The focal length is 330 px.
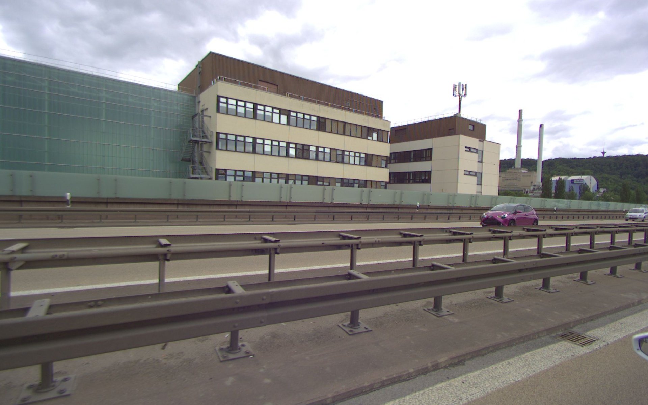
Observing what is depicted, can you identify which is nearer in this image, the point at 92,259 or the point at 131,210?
the point at 92,259

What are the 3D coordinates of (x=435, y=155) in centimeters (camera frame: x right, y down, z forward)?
(2012, -874, 6105)

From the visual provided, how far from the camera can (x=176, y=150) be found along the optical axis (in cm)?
4480

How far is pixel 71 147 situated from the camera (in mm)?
37938

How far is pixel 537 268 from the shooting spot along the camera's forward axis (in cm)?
495

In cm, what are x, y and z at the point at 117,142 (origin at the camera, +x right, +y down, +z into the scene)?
(-2555, -737, 4064)

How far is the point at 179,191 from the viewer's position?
17009mm

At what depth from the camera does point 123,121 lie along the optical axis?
40898 millimetres

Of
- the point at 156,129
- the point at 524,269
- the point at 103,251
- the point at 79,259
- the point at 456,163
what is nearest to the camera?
the point at 103,251

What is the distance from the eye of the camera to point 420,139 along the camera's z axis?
209ft

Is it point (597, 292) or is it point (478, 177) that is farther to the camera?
point (478, 177)

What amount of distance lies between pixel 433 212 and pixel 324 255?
19155 mm

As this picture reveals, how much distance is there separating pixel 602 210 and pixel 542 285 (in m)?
47.4

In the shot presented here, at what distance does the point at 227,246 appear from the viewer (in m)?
4.09

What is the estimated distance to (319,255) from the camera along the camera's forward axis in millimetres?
7318

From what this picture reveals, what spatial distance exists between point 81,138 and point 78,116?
2.36 meters

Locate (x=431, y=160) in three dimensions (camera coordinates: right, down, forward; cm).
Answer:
(1949, -803, 6179)

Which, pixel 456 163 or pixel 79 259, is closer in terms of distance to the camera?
pixel 79 259

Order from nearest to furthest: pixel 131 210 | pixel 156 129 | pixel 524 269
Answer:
pixel 524 269 < pixel 131 210 < pixel 156 129

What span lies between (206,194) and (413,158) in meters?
53.3

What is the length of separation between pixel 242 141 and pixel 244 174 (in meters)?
9.09

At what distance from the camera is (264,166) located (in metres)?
44.0

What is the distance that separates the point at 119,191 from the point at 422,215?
20.1 meters
